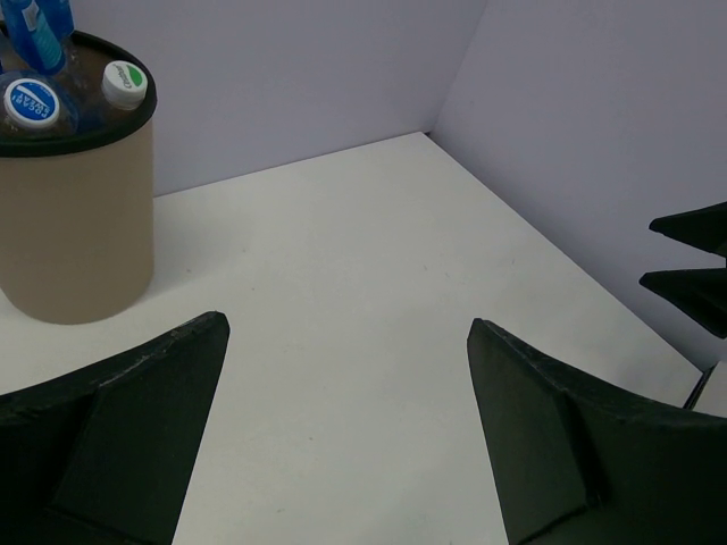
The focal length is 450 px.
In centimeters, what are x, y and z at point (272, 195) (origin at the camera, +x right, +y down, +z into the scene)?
(-14.7, -13.0, 71.8)

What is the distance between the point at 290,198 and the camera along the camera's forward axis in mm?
726

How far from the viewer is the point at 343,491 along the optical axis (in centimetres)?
45.8

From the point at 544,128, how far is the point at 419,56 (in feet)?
0.872

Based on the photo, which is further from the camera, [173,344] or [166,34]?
[166,34]

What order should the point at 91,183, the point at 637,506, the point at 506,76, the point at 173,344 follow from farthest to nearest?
the point at 506,76 > the point at 91,183 > the point at 173,344 > the point at 637,506

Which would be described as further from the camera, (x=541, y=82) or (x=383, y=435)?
(x=541, y=82)

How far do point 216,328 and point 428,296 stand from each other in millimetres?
545

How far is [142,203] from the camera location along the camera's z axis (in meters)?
0.456

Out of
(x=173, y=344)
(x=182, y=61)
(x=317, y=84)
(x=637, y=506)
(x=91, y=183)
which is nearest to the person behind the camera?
(x=637, y=506)

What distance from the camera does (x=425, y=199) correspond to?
0.826 m

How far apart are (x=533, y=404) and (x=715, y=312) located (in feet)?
1.310

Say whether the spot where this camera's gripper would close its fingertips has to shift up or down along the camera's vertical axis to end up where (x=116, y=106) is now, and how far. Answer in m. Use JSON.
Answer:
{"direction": "up", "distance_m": 0.160}

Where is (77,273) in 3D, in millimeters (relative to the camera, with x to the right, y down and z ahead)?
(-283, -4, 437)

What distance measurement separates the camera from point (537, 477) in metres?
0.089

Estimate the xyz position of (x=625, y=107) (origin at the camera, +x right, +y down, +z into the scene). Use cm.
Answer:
(42.4, -27.4, 71.4)

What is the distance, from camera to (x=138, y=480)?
9.5cm

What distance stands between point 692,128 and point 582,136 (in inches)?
6.35

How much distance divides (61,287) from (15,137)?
7.12 inches

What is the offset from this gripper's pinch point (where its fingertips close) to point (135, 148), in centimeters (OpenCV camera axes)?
(-19.5, -13.0, 24.2)

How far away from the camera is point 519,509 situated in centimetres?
10.0

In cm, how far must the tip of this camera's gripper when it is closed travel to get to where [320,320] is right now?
44.3

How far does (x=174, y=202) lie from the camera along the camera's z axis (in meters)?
0.651

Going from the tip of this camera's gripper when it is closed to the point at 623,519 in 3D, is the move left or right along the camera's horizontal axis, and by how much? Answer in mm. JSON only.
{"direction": "right", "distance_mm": 44}

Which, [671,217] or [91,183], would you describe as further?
[671,217]

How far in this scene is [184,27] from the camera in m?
0.508

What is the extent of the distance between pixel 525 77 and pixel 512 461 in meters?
0.858
